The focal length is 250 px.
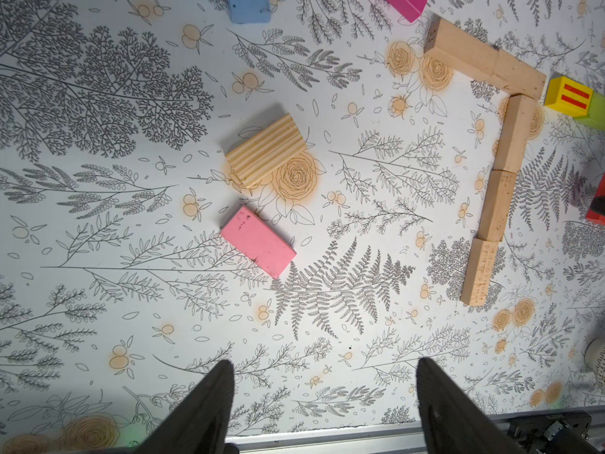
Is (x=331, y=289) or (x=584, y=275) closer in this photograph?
(x=331, y=289)

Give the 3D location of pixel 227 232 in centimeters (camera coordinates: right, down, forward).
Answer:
(-5.9, 0.4, 20.9)

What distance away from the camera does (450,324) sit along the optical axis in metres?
0.303

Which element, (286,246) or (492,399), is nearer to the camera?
(286,246)

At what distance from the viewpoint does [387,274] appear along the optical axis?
0.268 metres

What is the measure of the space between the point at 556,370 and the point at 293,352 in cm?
44.1

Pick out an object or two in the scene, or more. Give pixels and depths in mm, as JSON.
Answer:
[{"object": "ridged tan block", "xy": [266, 156], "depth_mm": 205}, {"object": "pink block", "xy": [258, 241], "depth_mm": 216}]

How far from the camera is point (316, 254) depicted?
9.67 inches

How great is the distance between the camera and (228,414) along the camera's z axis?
93mm

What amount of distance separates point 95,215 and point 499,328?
1.500 feet

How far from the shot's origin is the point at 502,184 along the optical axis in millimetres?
266

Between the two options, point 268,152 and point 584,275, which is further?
point 584,275

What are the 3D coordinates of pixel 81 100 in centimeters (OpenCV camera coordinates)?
(-14.9, -8.0, 18.5)

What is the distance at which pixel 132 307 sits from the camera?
216 mm

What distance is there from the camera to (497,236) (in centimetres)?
27.7

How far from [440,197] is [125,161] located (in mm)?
288

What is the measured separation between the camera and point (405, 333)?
28.8 cm

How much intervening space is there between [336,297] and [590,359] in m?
0.477
